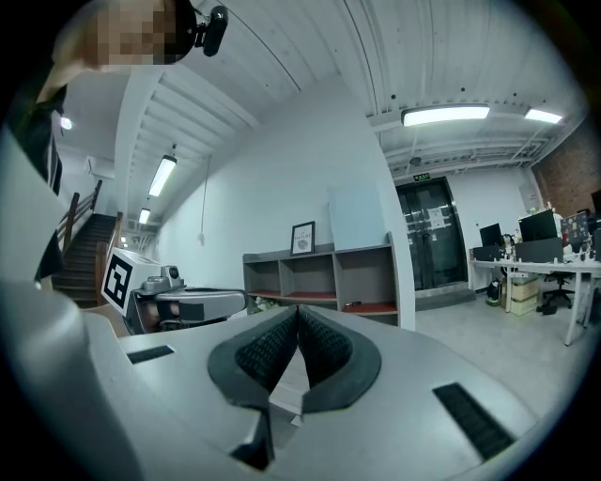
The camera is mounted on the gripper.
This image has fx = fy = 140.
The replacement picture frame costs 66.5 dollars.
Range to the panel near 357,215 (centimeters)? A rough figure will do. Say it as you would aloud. sixty-three centimetres
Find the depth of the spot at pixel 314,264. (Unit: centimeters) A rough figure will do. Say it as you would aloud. eighty-one centimetres
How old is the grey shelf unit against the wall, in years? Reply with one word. Unknown
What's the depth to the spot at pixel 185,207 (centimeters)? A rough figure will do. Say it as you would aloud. two hundred three centimetres
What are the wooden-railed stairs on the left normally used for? They are used for walking up or down between floors.
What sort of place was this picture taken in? It looks like an indoor office or workshop space with a white ceiling and a pale floor.
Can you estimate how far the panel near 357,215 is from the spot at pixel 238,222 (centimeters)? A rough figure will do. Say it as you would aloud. one hundred one centimetres
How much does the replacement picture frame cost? The replacement picture frame costs 66.5 dollars.
